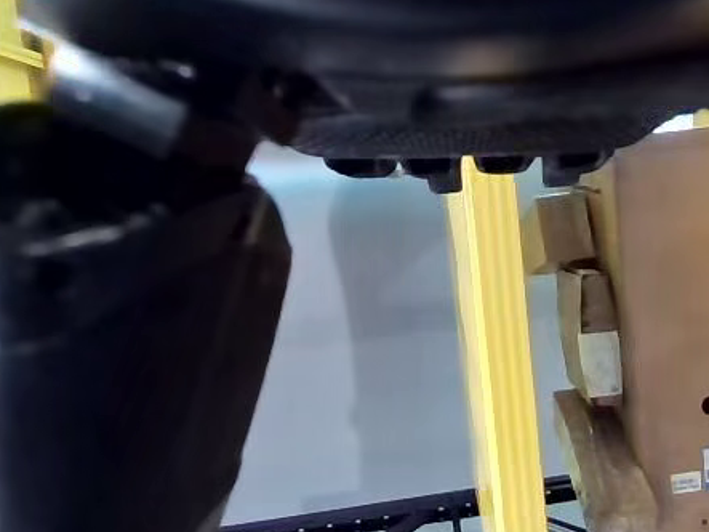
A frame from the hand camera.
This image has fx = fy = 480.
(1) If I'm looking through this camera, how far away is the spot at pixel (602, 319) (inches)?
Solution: 25.7
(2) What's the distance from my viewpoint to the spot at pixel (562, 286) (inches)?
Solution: 27.3
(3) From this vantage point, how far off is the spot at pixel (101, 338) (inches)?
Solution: 2.1
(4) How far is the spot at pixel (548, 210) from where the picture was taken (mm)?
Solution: 601
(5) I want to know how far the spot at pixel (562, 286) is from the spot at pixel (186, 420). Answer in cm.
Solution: 71.0
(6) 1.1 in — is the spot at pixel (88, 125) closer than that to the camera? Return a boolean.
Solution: False
